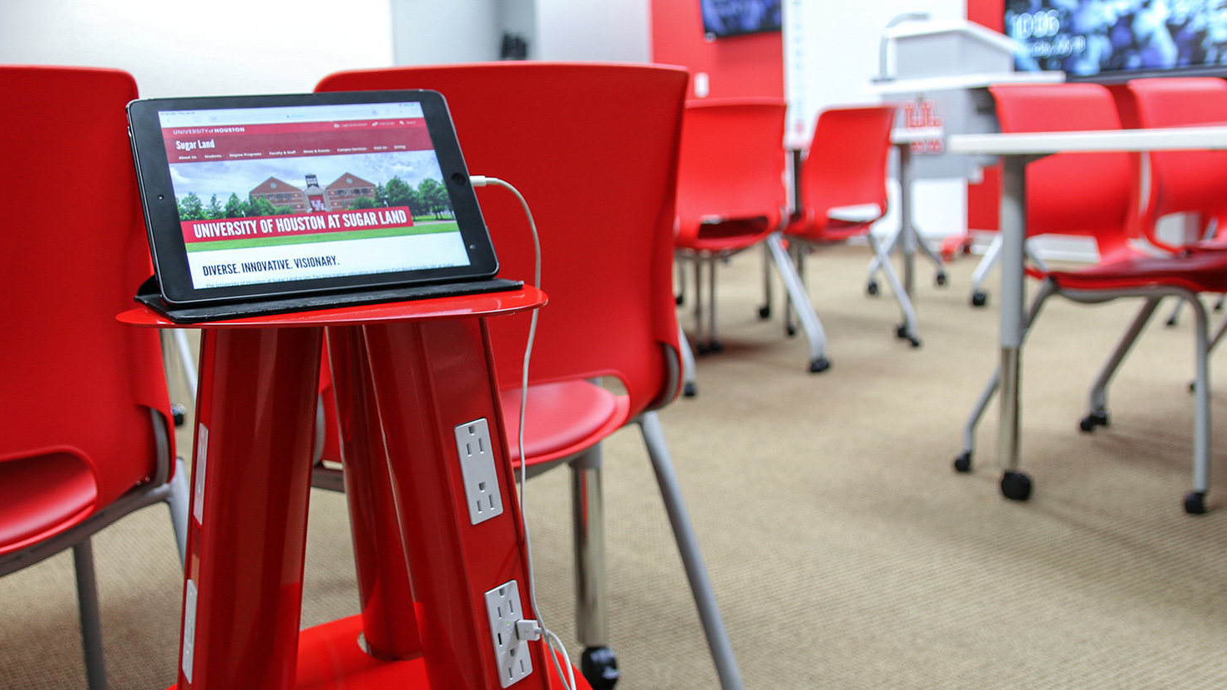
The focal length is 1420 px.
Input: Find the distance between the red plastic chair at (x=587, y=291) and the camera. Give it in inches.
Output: 56
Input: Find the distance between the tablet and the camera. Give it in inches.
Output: 40
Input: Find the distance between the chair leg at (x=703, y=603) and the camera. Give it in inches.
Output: 62
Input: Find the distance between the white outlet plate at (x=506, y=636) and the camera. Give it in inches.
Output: 40
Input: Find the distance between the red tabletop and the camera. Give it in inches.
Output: 36
